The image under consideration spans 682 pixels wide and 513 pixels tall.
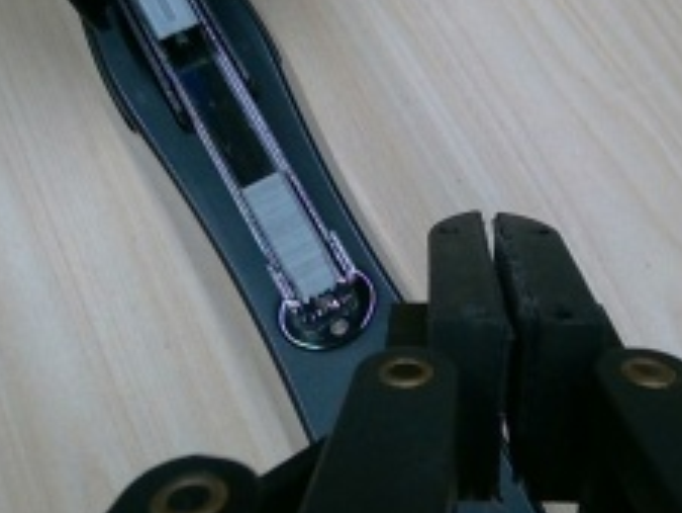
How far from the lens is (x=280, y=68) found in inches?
8.26

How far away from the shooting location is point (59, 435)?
0.659 feet

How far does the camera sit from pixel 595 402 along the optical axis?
7.0 cm

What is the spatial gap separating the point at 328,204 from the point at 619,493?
0.459 feet

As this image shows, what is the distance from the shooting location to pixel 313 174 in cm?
19.7

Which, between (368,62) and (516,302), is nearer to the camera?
(516,302)

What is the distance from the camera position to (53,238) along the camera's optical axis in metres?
0.22

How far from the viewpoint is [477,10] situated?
23.2cm

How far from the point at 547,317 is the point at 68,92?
20.1cm

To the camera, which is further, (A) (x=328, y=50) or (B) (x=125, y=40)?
(A) (x=328, y=50)

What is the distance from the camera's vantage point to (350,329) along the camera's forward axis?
18.8cm

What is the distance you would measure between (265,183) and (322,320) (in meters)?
0.04

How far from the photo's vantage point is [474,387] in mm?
79

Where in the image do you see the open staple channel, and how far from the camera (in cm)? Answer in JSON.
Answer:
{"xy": [244, 168], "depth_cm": 18.4}

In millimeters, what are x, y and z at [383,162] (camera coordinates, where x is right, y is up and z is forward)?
(15, 31, 218)

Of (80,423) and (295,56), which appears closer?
(80,423)

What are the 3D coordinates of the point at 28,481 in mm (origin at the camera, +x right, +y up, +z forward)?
(-85, -62, 198)

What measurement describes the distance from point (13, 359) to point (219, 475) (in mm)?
167
